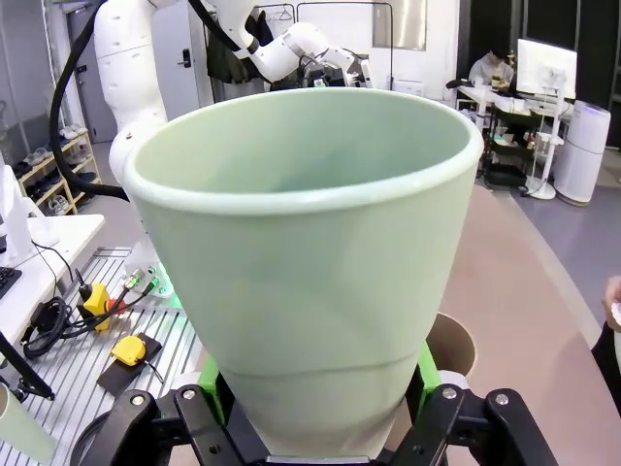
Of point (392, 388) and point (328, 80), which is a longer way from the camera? point (328, 80)
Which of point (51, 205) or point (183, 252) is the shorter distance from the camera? point (183, 252)
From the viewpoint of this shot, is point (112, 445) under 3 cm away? no
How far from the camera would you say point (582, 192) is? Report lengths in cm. 237.5 cm
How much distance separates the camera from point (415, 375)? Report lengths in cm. 11.3 cm
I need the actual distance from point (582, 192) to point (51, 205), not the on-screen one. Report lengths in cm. 446.0 cm
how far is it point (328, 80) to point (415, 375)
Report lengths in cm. 71.0 cm
